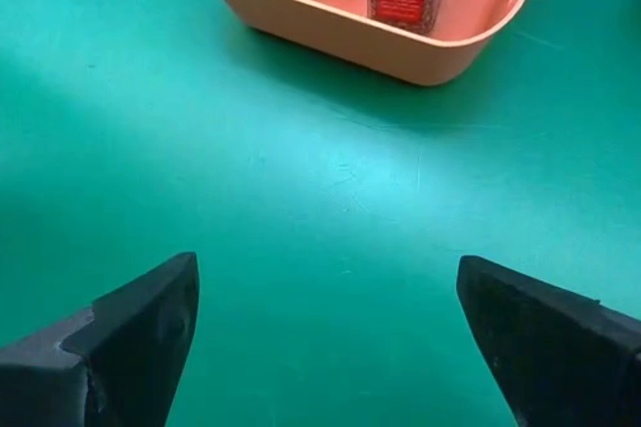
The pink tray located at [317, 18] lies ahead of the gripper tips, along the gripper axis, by 17 centimeters.
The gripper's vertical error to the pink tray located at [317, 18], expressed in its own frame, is 7 centimeters up.
